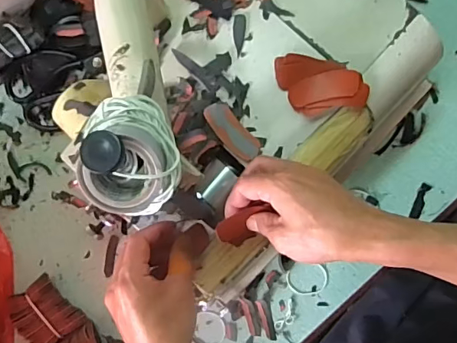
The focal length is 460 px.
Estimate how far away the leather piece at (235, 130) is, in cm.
44.7
